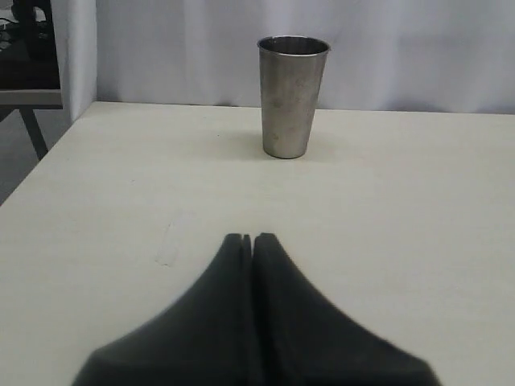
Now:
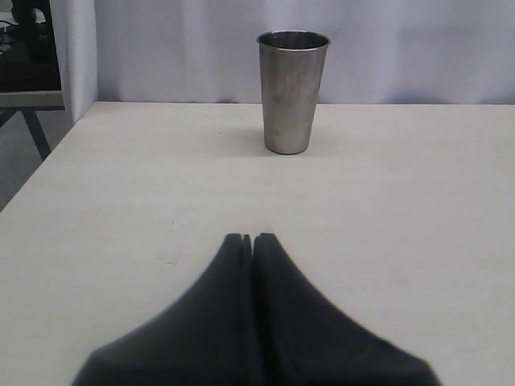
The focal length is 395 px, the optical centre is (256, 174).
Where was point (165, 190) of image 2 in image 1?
[162, 192]
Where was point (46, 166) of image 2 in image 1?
[43, 166]
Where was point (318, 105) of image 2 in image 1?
[316, 110]
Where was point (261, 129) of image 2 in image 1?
[259, 132]
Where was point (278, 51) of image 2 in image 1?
[278, 55]
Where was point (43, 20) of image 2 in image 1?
[44, 18]
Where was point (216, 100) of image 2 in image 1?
[215, 103]
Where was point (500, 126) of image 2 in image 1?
[497, 135]
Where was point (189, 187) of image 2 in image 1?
[186, 189]
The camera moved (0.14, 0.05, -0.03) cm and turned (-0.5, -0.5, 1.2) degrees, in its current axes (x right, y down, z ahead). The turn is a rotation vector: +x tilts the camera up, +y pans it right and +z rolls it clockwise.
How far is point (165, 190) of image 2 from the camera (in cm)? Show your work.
Match in image 1: (162, 192)
Lens distortion: small
With the camera's turn undone = (162, 192) rotated by (0.5, 0.5, -1.2) degrees = (166, 190)
Parallax in x = 166 - 165 = 1 px, too small to triangulate
Estimated depth ≈ 45.9 cm
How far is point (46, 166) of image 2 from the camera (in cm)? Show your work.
Match in image 1: (43, 166)
Lens distortion: small
With the camera's turn undone = (43, 166) rotated by (0.5, 0.5, -1.2) degrees = (47, 167)
Parallax in x = 47 - 46 = 1 px, too small to triangulate
Estimated depth ≈ 50.2 cm
